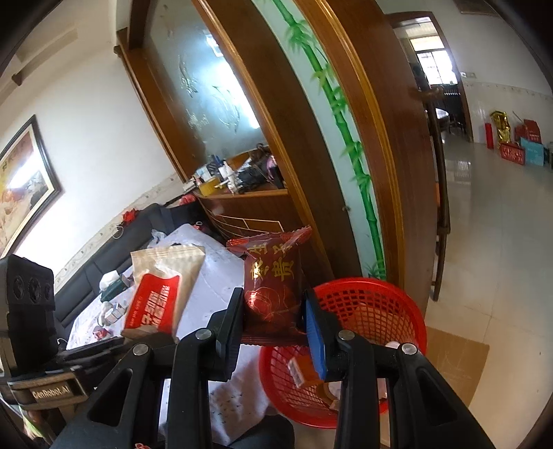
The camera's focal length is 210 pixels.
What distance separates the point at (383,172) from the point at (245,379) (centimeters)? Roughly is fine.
39

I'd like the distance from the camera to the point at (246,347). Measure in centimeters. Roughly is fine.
31

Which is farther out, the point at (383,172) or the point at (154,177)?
point at (154,177)

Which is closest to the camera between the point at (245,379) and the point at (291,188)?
point at (245,379)

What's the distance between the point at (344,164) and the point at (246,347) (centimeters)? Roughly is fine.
48

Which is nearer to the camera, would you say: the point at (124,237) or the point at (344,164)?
point at (344,164)

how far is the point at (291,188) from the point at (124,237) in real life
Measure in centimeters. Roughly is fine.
168

